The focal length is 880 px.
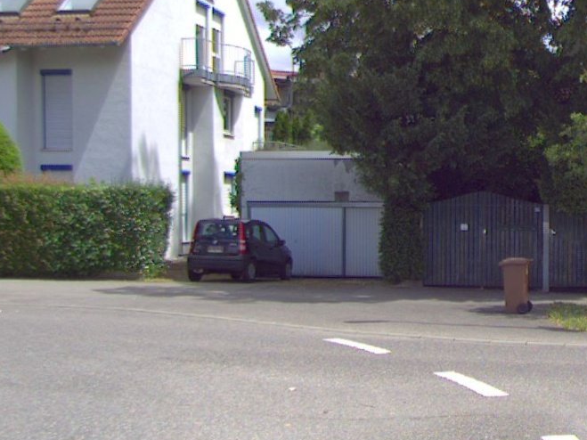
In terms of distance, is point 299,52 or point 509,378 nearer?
point 509,378

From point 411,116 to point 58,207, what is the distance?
28.5ft

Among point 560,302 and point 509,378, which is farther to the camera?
point 560,302

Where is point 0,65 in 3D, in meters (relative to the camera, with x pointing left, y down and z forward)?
(8.13, -4.26, 28.10)

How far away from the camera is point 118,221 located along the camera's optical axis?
2189 cm

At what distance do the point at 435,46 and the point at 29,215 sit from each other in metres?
10.4

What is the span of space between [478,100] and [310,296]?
5.87 meters

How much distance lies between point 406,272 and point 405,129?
336cm

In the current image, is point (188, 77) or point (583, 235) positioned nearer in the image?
point (583, 235)

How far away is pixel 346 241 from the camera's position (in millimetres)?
25477

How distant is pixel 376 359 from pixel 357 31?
12.0 meters

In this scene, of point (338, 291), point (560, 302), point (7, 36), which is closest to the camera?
point (560, 302)

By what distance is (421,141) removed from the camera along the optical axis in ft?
58.8

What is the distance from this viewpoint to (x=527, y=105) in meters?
20.1

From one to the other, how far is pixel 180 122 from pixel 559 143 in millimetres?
18294

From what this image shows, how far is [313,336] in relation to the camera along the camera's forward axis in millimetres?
11390

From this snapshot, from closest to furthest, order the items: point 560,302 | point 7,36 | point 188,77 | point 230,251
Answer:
point 560,302 → point 230,251 → point 7,36 → point 188,77

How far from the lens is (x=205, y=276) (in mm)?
20471

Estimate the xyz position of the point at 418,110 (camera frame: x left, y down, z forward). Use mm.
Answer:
(-2610, -2215, 18407)

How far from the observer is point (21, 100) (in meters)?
28.5

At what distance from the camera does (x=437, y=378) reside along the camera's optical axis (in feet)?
26.3

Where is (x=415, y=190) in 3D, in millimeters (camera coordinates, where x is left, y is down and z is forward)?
(-2720, -631, 19525)

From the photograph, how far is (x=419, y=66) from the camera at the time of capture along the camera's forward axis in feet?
61.9
